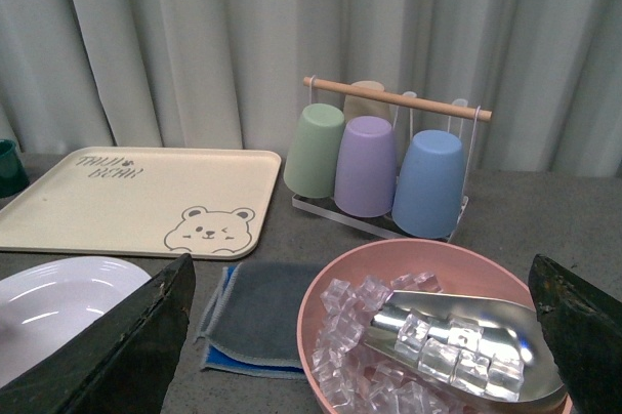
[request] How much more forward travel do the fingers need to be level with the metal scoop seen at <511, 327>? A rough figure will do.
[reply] The along-axis distance from the fingertips to the metal scoop seen at <511, 327> works out to 0.13 m.
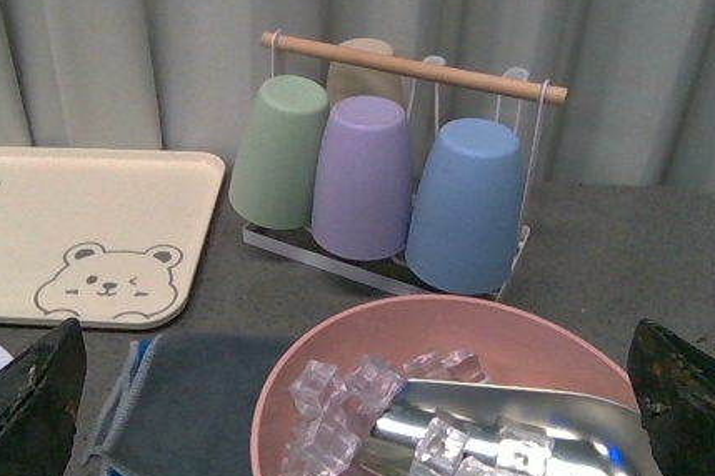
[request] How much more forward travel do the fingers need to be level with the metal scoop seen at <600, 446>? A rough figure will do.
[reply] The along-axis distance from the fingertips to the metal scoop seen at <600, 446> works out to 0.13 m.
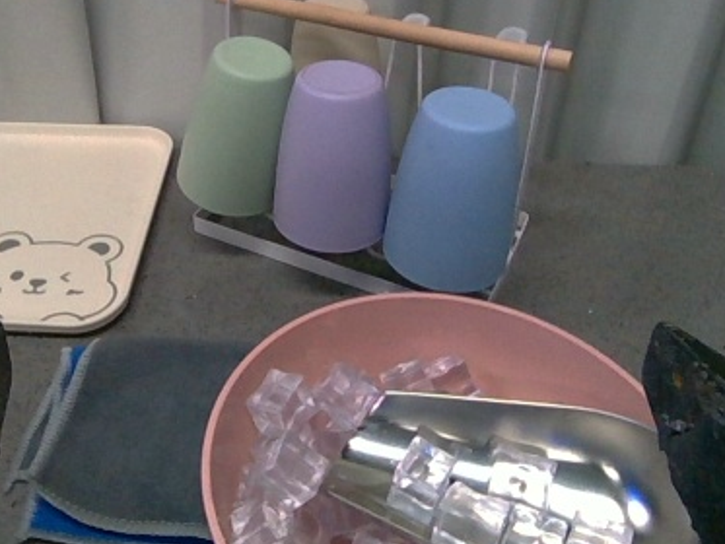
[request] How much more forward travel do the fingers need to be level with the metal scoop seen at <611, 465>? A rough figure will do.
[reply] The along-axis distance from the fingertips to the metal scoop seen at <611, 465> works out to 0.13 m.
